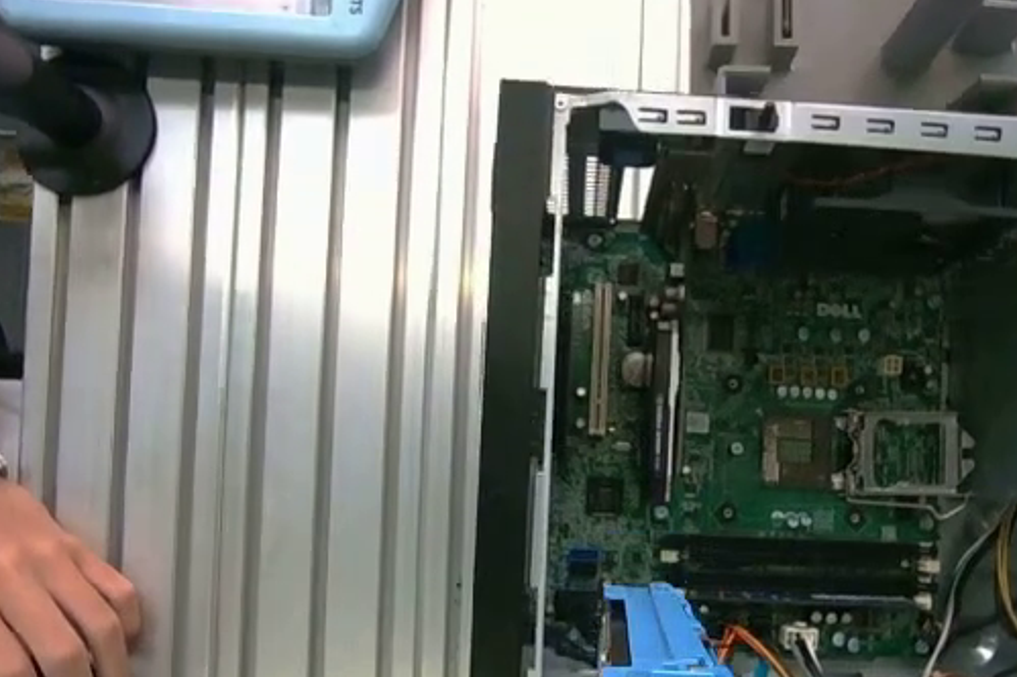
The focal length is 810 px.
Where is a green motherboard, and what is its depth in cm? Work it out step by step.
Position in the image: (748, 417)
Endpoints: (726, 621), (765, 275)
Apparent size = √((765 − 726)² + (621 − 275)²) = 348 px
True size ≈ 20.1 cm
Distance = focal length × true size / apparent size = 810 × 20.1 / 348 = 46.8 cm
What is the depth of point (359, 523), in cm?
47.7
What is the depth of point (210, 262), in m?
0.478
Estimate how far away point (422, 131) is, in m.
0.487
